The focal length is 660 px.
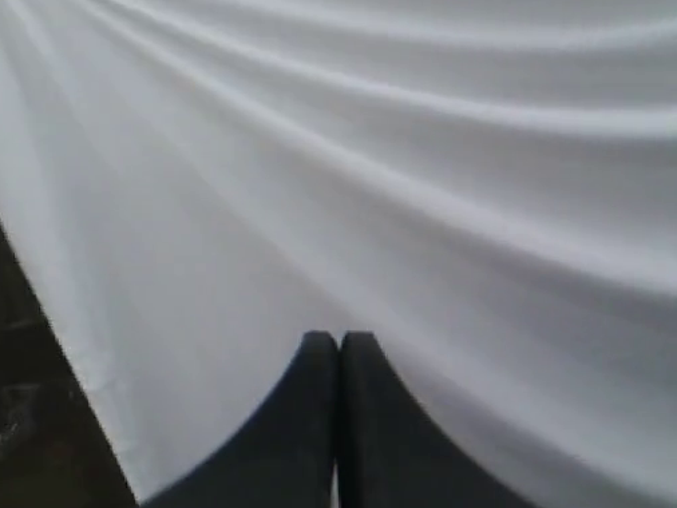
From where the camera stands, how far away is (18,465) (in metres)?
2.308

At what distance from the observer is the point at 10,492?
2315mm

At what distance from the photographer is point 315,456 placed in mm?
77

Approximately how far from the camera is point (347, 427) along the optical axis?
0.095 m

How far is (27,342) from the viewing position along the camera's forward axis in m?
2.320

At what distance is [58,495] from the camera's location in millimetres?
2255

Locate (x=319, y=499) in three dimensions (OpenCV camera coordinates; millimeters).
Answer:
(-2, 24, 67)

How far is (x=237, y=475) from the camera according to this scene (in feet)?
0.233

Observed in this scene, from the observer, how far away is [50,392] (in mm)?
2280

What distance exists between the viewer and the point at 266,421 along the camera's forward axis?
0.278ft

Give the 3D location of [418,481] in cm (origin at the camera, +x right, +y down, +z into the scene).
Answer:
(0.8, 2.4, 7.2)

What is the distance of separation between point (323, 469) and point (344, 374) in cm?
2.6

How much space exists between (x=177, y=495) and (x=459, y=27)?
0.351 m

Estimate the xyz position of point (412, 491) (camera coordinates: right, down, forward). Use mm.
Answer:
(8, 24, 69)
